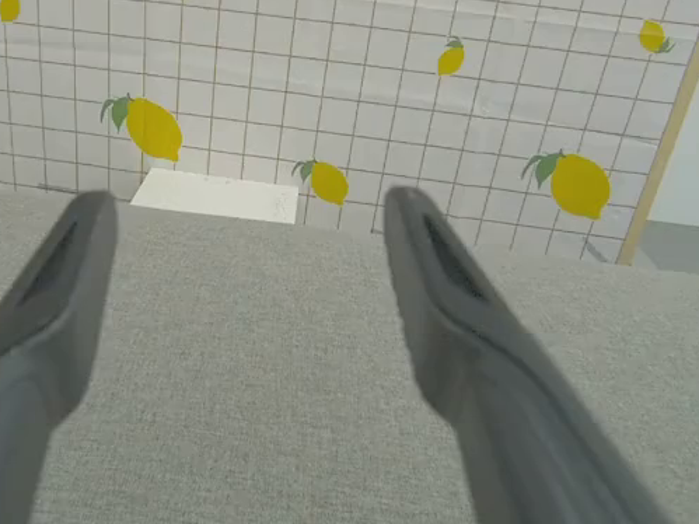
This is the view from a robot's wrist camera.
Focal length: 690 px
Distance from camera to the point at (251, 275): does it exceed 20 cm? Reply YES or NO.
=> YES
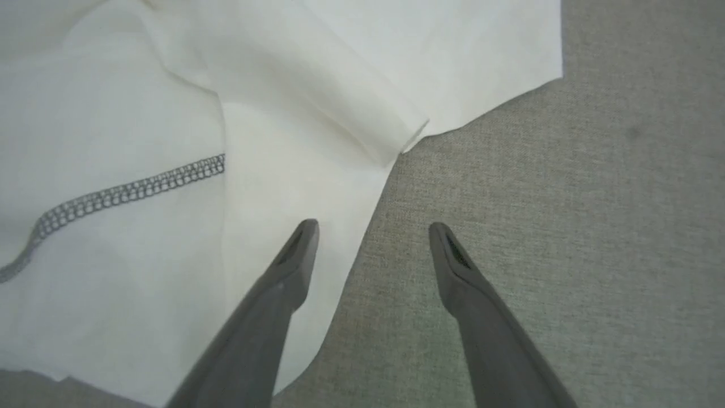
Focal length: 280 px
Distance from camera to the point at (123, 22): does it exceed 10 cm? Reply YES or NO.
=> YES
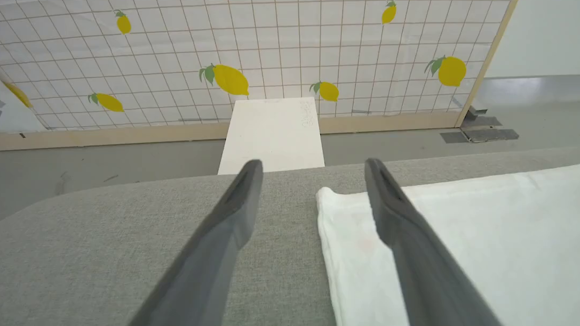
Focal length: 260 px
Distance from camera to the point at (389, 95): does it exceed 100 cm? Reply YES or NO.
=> NO
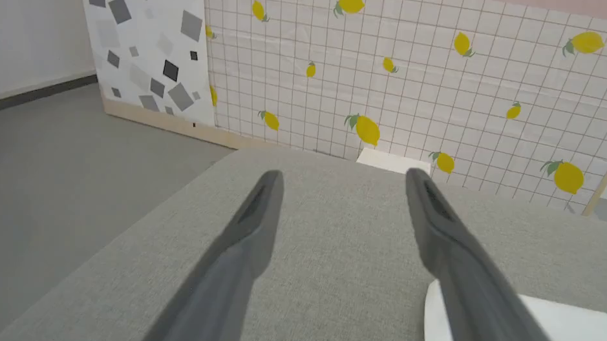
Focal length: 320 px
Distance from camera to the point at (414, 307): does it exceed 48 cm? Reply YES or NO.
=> NO
